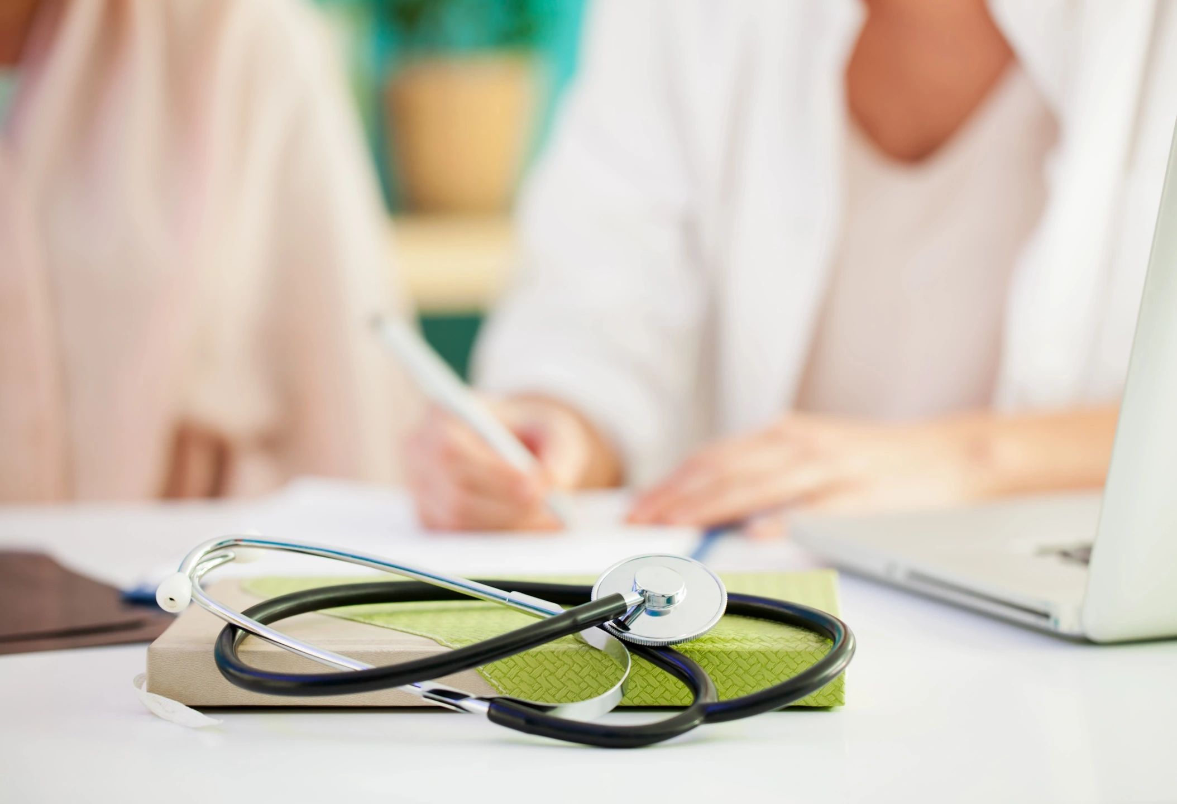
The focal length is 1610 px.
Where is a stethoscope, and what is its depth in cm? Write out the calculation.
Position in the image: (593, 616)
Edges: (156, 597), (847, 658)
Span in pixels = √((847 − 156)² + (658 − 597)²) = 694 px
Actual span ≈ 20.1 cm
Distance = focal length × actual span / span in pixels = 1610 × 20.1 / 694 = 46.6 cm
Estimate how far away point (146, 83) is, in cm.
113.2
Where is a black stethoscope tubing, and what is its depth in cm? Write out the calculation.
Position in the image: (535, 637)
Edges: (219, 642), (841, 670)
Span in pixels = √((841 − 219)² + (670 − 642)²) = 623 px
Actual span ≈ 17.2 cm
Distance = focal length × actual span / span in pixels = 1610 × 17.2 / 623 = 44.4 cm
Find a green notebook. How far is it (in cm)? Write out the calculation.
Position in the image: (589, 669)
Edges: (245, 584), (824, 650)
Span in pixels = √((824 − 245)² + (650 − 584)²) = 583 px
Actual span ≈ 17.0 cm
Distance = focal length × actual span / span in pixels = 1610 × 17.0 / 583 = 46.9 cm
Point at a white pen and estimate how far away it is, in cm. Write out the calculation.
Position in the image: (459, 400)
Edges: (377, 316), (570, 523)
Span in pixels = √((570 − 377)² + (523 − 316)²) = 283 px
Actual span ≈ 13.1 cm
Distance = focal length × actual span / span in pixels = 1610 × 13.1 / 283 = 74.5 cm
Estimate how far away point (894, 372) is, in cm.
107.6
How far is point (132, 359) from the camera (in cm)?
111.0
